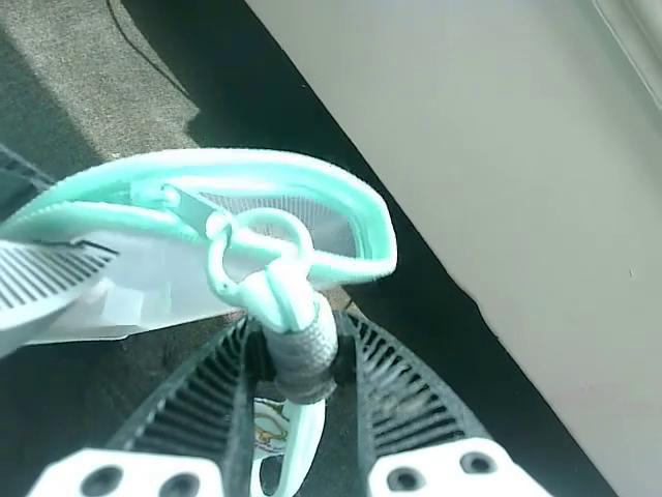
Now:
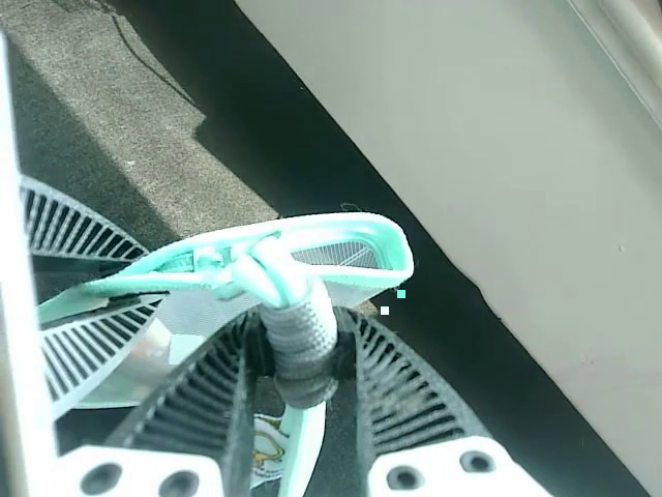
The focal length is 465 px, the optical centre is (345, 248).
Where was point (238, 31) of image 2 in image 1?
[239, 22]
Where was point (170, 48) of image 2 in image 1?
[165, 34]
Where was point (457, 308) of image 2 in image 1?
[454, 325]
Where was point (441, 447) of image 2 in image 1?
on the gripper
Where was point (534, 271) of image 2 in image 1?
[537, 292]
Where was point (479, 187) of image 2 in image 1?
[486, 202]
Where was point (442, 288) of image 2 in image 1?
[439, 303]
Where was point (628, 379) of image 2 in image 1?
[627, 408]
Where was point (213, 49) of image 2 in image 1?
[211, 38]
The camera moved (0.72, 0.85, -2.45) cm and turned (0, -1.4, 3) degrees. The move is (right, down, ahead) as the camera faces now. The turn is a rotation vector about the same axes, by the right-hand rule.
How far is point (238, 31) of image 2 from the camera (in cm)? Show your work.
Match in image 1: (239, 22)
Lens distortion: small
With the camera's turn undone = (239, 22) rotated by (0, 1.4, -3) degrees = (239, 29)
Parallax in y = 29 − 31 = -2 px, too small to triangulate
Estimated depth ≈ 47.9 cm
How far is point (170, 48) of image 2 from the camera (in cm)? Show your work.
Match in image 1: (165, 34)
Lens distortion: small
With the camera's turn undone = (165, 34) rotated by (0, 1.4, -3) degrees = (167, 45)
Parallax in x = 167 − 170 = -3 px, too small to triangulate
Estimated depth ≈ 43.7 cm
